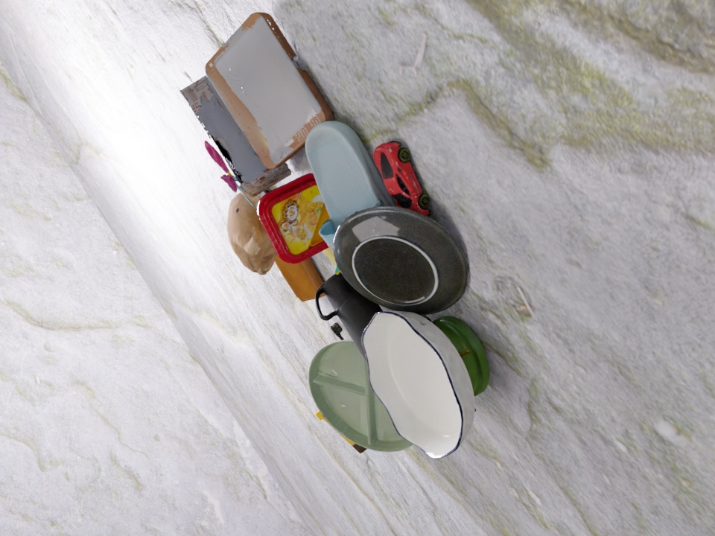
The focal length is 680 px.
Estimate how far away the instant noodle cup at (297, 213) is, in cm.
105.5
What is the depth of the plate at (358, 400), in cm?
117.9
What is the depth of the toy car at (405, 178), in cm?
82.7
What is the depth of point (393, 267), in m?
0.844
